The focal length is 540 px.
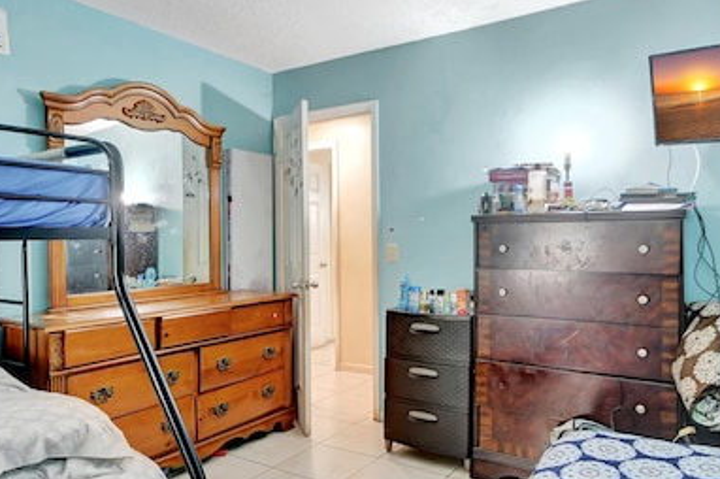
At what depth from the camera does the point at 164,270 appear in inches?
134

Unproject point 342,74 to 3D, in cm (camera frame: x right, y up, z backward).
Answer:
(-13, 121, -390)

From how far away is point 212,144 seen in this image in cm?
368

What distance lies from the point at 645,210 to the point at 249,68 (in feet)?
9.37

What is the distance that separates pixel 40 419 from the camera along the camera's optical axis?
159 cm

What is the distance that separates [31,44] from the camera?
2704 millimetres

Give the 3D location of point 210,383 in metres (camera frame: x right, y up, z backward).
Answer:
(-0.85, -0.80, -3.11)

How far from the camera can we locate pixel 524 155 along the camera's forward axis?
3215 millimetres

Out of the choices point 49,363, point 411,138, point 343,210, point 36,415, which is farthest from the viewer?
point 343,210

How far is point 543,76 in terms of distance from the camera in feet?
10.3

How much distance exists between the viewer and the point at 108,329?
2.58 meters

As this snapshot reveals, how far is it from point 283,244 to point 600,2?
246cm

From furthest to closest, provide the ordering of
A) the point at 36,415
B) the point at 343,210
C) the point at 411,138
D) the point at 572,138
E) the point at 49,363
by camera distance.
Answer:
the point at 343,210 → the point at 411,138 → the point at 572,138 → the point at 49,363 → the point at 36,415

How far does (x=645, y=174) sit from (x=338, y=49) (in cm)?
212

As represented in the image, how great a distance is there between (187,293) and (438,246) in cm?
166

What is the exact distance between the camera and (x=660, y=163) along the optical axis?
9.27 ft

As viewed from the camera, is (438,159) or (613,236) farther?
(438,159)

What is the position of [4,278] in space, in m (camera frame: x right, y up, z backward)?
(-1.77, -0.19, -2.69)

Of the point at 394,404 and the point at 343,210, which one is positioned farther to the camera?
the point at 343,210

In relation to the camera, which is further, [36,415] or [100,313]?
[100,313]

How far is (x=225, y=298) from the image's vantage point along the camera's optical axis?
3.44 metres

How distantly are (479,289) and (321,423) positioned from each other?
1606 millimetres

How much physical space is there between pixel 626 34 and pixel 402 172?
1.53 m
